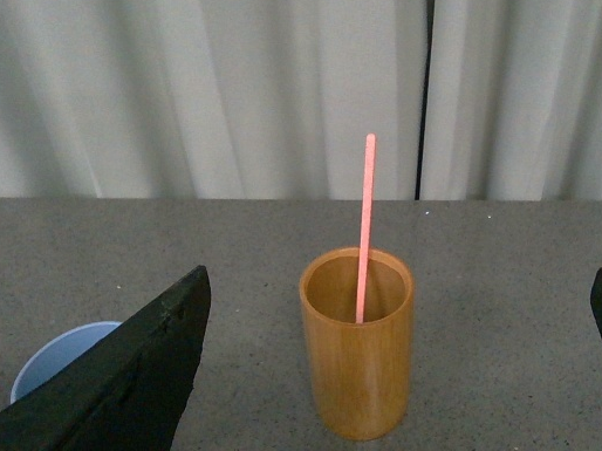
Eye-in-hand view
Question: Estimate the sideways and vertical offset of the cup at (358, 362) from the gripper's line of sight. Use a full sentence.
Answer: The in-plane displacement between the gripper axis and the cup at (358, 362) amounts to 0.2 inches to the left and 7.5 inches down.

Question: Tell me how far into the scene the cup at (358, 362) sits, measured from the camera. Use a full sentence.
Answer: The range from the camera to the cup at (358, 362) is 12.1 inches.

